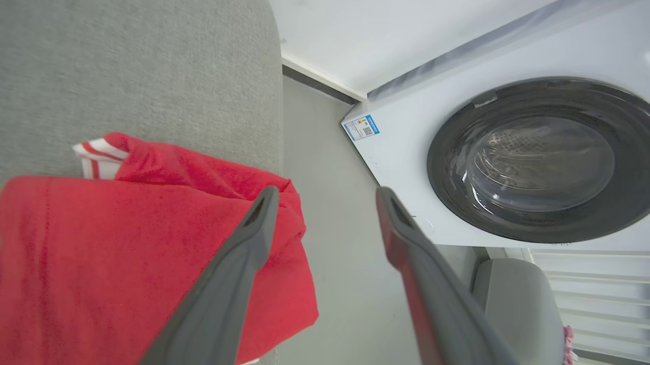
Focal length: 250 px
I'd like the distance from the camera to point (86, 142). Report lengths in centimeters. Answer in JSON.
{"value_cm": 13.5}
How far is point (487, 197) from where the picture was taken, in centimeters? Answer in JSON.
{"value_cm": 76.6}
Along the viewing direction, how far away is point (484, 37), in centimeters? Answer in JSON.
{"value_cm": 60.4}
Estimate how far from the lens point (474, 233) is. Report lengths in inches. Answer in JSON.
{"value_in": 35.6}
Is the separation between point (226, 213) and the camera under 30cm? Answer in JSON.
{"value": true}
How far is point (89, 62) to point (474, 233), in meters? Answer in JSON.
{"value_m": 1.062}
